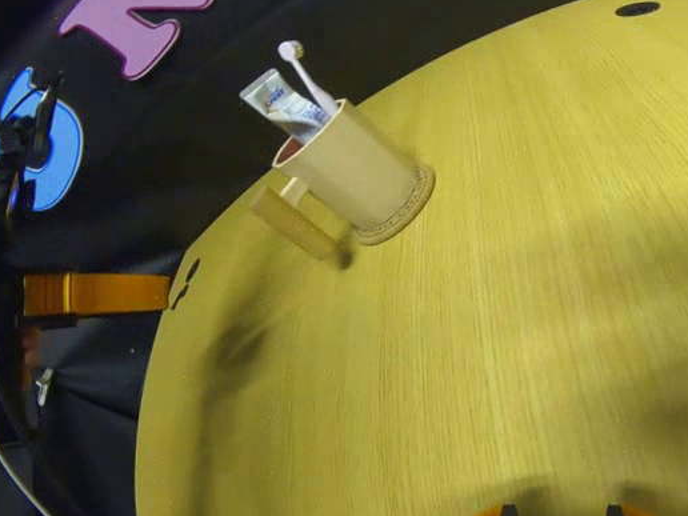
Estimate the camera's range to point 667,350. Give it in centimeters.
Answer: 13.5 centimetres.
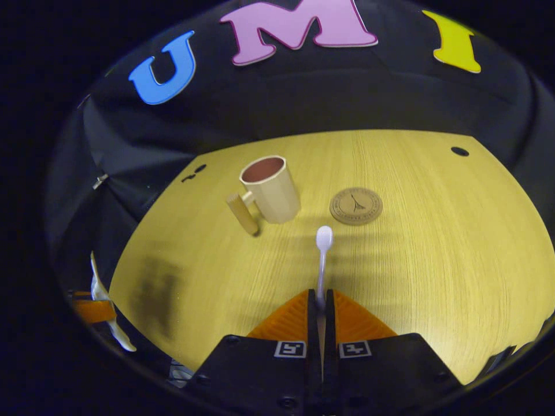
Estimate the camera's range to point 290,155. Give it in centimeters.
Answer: 47.2 centimetres.
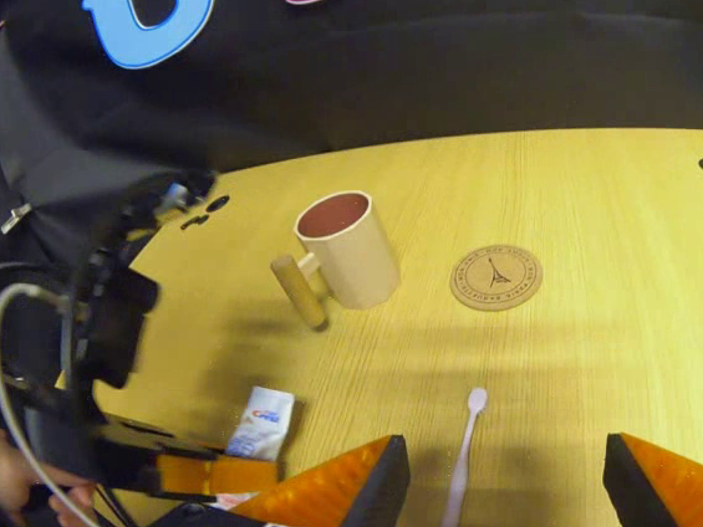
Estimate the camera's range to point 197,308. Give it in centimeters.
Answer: 49.8 centimetres.
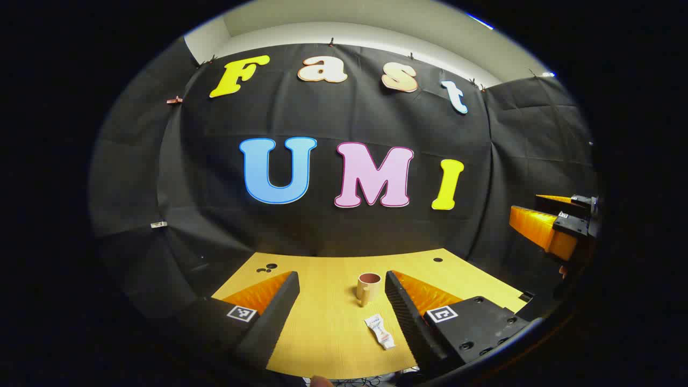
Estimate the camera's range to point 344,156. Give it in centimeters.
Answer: 71.7 centimetres.
